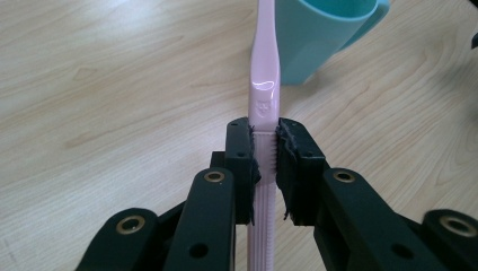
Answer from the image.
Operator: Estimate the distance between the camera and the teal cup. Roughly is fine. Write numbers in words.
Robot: nineteen centimetres
